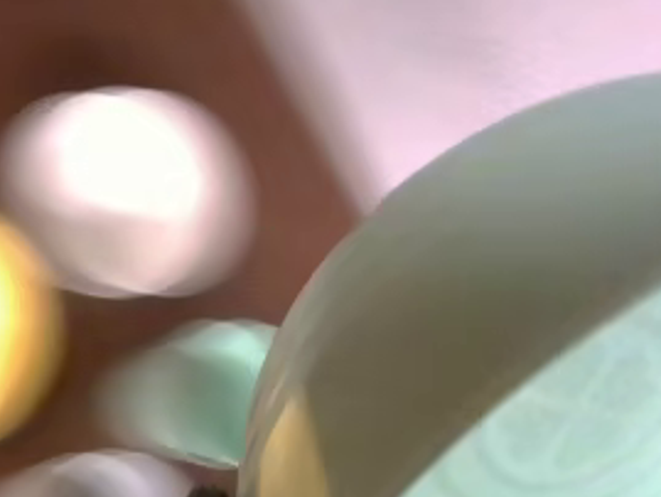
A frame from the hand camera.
**Is point [67, 65] out past 1.1 meters from the camera?**
No

**If I drew a straight line from point [13, 198] to point [163, 259], how long would it be? [metres] A rough figure will do.**
Roughly 0.10 meters

**What is the distance between the camera and point [13, 198]? [metres] A rough figure will do.**
Roughly 0.45 meters

**Which one is closer to the lens, point [163, 259] or point [266, 173], in this image?**
Point [163, 259]

**Point [104, 67] further away than point [364, 143]?**
No

**From this vantage point, how far off is point [146, 357]? [metres] A rough figure will do.**
Roughly 0.49 meters

**How far off is point [364, 143] from point [104, 67]? [metres] A rough figure will do.**
Roughly 0.21 meters

